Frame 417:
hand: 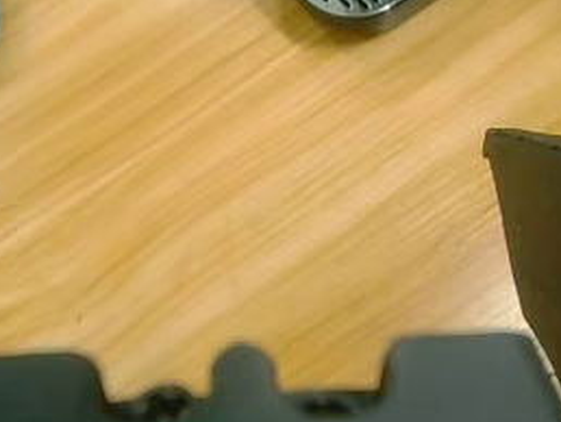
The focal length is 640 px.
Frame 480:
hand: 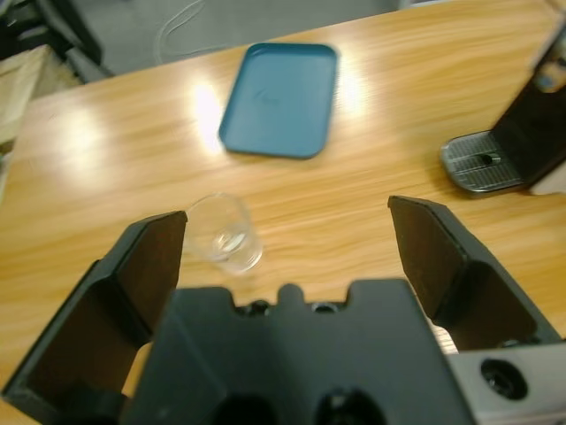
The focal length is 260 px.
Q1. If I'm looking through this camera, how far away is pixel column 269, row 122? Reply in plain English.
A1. Measured from the camera, pixel column 269, row 122 is 42 cm away.

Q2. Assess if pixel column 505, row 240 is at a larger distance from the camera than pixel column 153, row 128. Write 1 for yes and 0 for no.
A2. 0

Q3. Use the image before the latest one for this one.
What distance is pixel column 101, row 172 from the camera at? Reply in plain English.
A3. Pixel column 101, row 172 appears at a camera distance of 32 cm.

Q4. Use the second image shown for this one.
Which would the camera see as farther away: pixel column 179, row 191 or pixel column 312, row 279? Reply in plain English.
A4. Depth comparison of pixel column 179, row 191 and pixel column 312, row 279: the farther is pixel column 179, row 191.

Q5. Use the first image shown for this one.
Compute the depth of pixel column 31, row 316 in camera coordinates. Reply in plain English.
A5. The distance from the camera to pixel column 31, row 316 is 30 cm.

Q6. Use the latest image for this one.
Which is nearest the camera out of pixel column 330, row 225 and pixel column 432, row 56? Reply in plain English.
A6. Of pixel column 330, row 225 and pixel column 432, row 56, nearest the camera position is pixel column 330, row 225.

